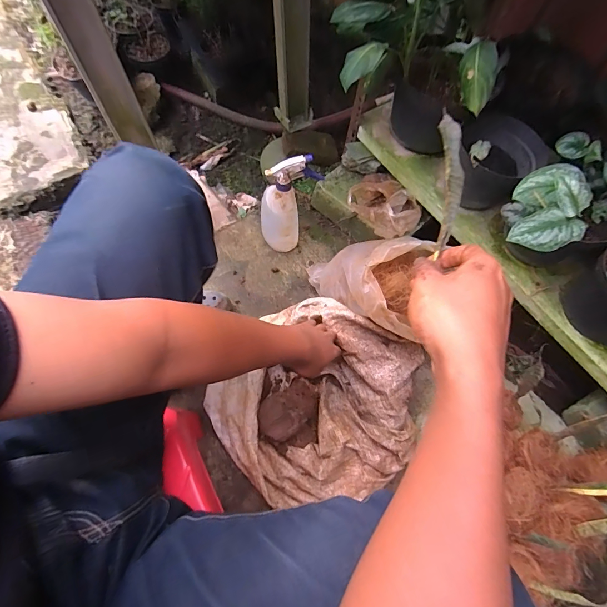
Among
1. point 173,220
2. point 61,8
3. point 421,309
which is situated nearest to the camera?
point 421,309

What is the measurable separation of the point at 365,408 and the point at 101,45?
93.9cm

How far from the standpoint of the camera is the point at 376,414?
644 mm

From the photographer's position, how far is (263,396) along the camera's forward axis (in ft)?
2.103

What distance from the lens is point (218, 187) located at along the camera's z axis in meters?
1.003

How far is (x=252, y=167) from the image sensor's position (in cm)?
108.0

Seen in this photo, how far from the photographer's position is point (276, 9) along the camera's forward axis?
2.664 ft

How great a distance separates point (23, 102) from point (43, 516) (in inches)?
47.90

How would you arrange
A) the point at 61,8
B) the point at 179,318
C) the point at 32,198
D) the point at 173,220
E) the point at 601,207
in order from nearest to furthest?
the point at 179,318
the point at 173,220
the point at 601,207
the point at 61,8
the point at 32,198

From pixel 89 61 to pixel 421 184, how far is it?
79.7cm

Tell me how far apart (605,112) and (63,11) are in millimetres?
1107

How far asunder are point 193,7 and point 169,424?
132.8 centimetres

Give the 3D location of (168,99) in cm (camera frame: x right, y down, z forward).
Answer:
(-43.8, -66.3, 114.0)

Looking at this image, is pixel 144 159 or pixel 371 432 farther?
pixel 371 432

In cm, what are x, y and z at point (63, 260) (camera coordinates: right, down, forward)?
(-22.3, -3.9, 32.5)

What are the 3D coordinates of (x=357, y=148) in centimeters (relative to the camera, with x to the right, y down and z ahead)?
(13.3, -38.2, 86.3)

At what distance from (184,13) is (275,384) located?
4.188 feet

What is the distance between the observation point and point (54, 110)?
1029mm

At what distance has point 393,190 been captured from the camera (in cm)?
82.2

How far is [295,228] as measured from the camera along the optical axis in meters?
0.813

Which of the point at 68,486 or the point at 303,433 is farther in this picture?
the point at 303,433

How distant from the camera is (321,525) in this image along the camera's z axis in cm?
29.8
